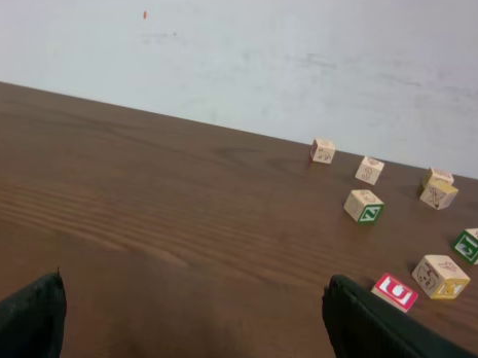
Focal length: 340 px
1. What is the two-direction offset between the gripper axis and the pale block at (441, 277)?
You'd move 23.7 cm right and 15.7 cm down.
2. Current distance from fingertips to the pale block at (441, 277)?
Estimated at 33.2 cm.
